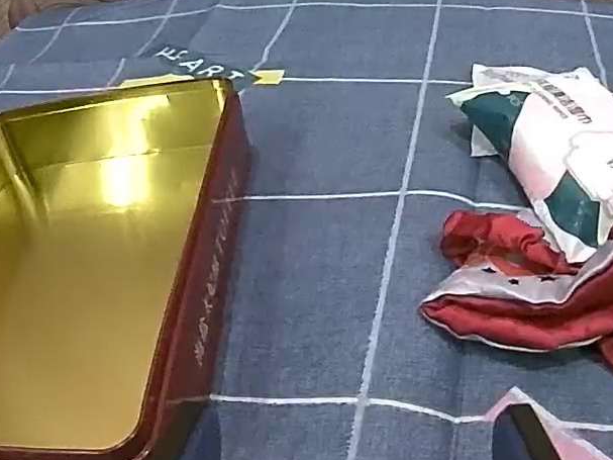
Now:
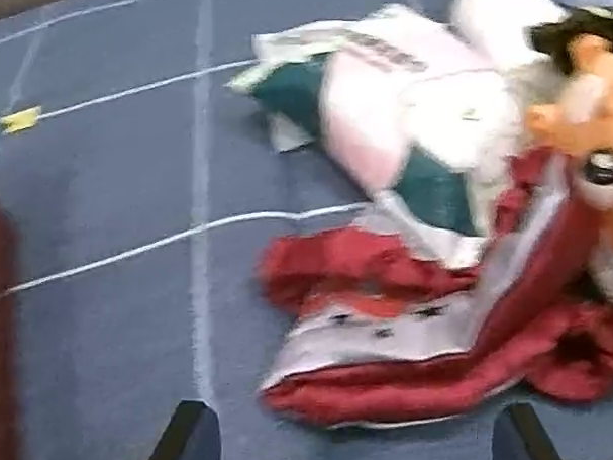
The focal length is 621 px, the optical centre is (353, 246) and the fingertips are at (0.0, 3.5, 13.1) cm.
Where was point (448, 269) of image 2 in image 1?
[568, 261]
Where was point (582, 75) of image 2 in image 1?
out of view
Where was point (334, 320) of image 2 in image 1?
[484, 270]
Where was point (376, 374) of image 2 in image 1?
[502, 308]
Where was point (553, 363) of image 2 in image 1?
out of view
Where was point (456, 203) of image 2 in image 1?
[587, 222]
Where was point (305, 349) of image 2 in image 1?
[460, 281]
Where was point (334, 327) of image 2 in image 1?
[483, 274]
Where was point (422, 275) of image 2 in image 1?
[550, 259]
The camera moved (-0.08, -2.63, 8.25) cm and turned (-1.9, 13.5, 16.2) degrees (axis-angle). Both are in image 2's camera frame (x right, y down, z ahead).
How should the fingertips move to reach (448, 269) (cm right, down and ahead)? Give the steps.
Same point in image 1: (568, 261)
Lens distortion: small
Without the rotation = (568, 261) rotated by (1.9, -13.5, -16.2) degrees = (409, 203)
Shift in y = 203 - 269 = -66 px
Pixels from centre = 203 - 246 = -43 px
Depth = (focal length * move down - pixels from centre * move ahead) / shift = (621 * (-2.63) - (-43) * 8.25) / (-66) = (-1633.23 - (-354.75)) / (-66) = -1278.48 / (-66) = 19.4 cm
Right of the camera = (x - centre x) * depth / focal length = (448 - 353) * 19.4 / 621 = 3.0 cm
Down from the camera = (y - centre y) * depth / focal length = (269 - 246) * 19.4 / 621 = 0.7 cm
From the fingertips = (right, down, depth) - fingertips = (3.0, 0.7, 19.4) - (0.0, 3.5, 13.1) = (3.0, -2.8, 6.3) cm
Between the fingers? no
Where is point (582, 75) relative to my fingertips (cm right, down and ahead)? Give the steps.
Same point in image 1: out of view, so can't triangulate
Depth by eye ~ 18.9 cm
Right of the camera ~ 7.5 cm
Down from the camera ~ -5.6 cm
From the fingertips = (right, down, depth) - fingertips = (7.5, -5.6, 18.9) - (0.0, 3.5, 13.1) = (7.5, -9.1, 5.8) cm
Between the fingers? no
